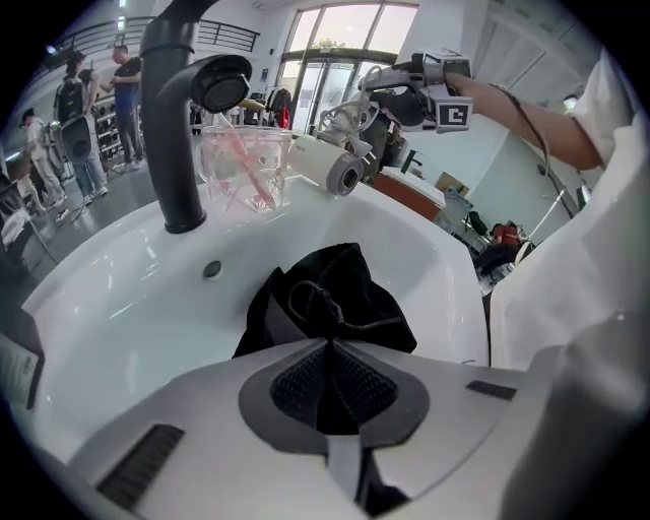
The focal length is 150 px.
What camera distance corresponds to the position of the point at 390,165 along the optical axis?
7.172 feet

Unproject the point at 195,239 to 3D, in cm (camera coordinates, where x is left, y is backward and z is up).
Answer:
(12.3, -11.7, 2.2)

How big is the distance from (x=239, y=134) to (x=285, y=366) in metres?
0.17

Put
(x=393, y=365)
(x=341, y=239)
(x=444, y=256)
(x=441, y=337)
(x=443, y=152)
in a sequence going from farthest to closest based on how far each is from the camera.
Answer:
1. (x=443, y=152)
2. (x=341, y=239)
3. (x=444, y=256)
4. (x=441, y=337)
5. (x=393, y=365)

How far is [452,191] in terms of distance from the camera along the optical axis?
6.565 ft

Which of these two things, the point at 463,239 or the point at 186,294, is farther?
the point at 463,239

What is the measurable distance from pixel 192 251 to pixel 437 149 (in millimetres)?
3438

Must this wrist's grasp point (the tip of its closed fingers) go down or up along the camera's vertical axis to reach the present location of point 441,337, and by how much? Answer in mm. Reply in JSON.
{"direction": "down", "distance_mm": 27}

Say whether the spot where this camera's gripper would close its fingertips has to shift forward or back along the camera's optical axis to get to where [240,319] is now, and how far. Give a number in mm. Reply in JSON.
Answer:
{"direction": "forward", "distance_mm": 50}

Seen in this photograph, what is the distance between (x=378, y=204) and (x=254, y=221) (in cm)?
22.9

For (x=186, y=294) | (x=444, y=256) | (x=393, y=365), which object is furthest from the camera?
(x=444, y=256)

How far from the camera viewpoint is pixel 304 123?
328.0 cm

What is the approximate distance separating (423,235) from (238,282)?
0.30 meters

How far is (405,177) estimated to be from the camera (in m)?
0.81

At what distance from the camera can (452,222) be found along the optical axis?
86.22 inches

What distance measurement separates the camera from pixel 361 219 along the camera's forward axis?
0.28 m

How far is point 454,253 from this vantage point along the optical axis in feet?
0.79

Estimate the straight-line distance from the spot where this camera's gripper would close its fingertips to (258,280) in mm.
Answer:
122

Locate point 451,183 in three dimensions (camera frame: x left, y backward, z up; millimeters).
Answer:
(-2272, -2160, 1447)

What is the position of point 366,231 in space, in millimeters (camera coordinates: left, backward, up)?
(-75, -287, 60)

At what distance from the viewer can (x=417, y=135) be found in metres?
2.02

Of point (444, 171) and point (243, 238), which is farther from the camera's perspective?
point (444, 171)

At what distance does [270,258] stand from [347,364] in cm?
15.2

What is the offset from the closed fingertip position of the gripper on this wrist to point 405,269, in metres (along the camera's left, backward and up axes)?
(-0.136, -0.153, 0.040)

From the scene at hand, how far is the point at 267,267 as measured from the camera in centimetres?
18.9

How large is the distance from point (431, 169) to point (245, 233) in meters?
3.35

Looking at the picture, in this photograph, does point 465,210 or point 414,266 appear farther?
point 465,210
